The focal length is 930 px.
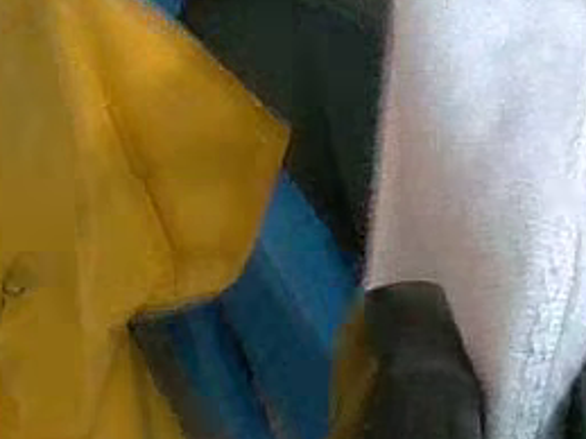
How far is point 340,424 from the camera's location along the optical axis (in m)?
0.07

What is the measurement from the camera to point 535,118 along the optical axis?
0.271ft

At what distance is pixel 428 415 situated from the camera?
6.5 cm

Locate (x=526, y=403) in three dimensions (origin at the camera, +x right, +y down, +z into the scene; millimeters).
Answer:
(18, 14, 69)

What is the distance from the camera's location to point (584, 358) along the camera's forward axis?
7.1 centimetres

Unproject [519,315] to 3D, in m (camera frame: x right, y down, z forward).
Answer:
(0.018, 0.008, 0.071)

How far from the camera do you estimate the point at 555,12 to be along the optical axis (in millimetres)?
95

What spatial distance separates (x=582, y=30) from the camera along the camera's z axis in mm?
96

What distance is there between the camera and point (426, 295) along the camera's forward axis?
0.08m

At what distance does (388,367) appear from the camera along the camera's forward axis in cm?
6.9

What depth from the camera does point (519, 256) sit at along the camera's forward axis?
73 mm
